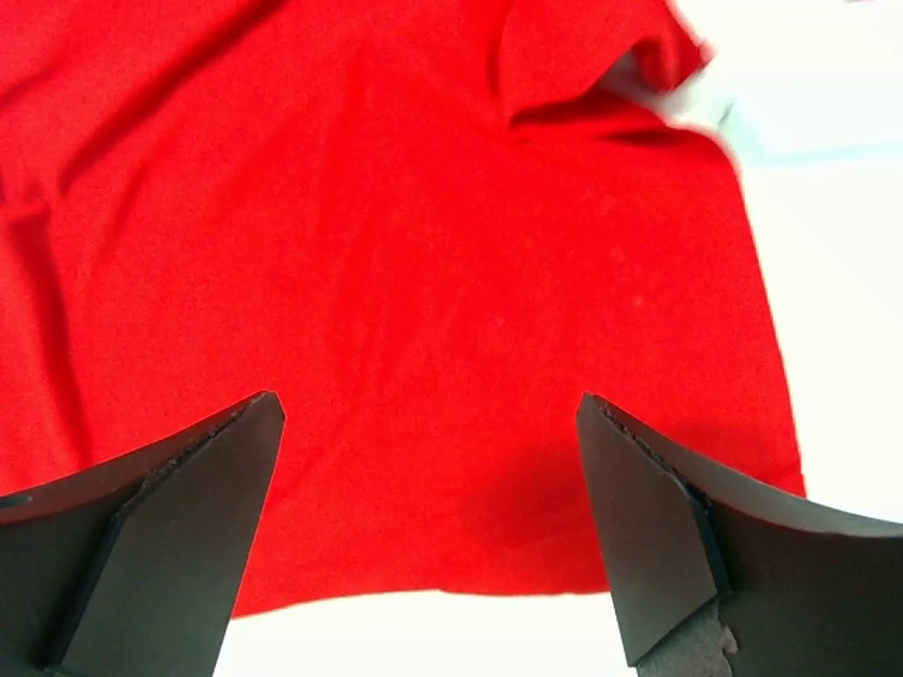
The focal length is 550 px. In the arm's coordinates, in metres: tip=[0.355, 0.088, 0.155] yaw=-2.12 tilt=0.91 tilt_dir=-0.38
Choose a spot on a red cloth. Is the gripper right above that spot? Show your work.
Red cloth: pixel (381, 212)
Going straight down, the gripper lands at: (497, 380)
Error right in the image ≈ -0.063 m
Error up in the image ≈ 0.090 m
Image right, in the arm's axes = (cos(yaw), sin(yaw)) = (cos(-2.12), sin(-2.12)) = (-0.522, -0.853)
Image up, in the arm's axes = (-sin(yaw), cos(yaw)) = (0.853, -0.522)
Move = error right · image right + error up · image up = -0.063 · (-0.522, -0.853) + 0.090 · (0.853, -0.522) = (0.110, 0.007) m
Target = tip + move = (0.355, 0.088) + (0.110, 0.007) = (0.465, 0.095) m
Distance to move = √(0.110² + 0.007²) = 0.110 m
Lined up (within 0.02 m)? 0.110 ≥ 0.02, so no
